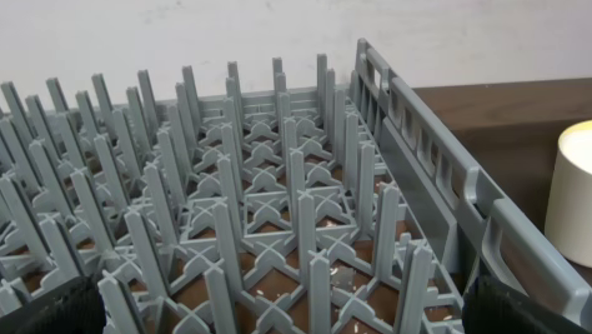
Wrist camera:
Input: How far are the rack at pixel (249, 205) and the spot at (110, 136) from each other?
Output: 24.1 cm
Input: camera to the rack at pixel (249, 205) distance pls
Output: 36.4 cm
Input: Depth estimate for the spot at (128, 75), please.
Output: 58.3 cm
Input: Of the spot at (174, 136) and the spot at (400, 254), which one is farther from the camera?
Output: The spot at (174, 136)
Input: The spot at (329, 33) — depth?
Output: 56.6 cm
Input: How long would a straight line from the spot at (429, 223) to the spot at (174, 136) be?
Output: 24.8 cm
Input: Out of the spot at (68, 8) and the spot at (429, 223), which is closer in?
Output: The spot at (429, 223)
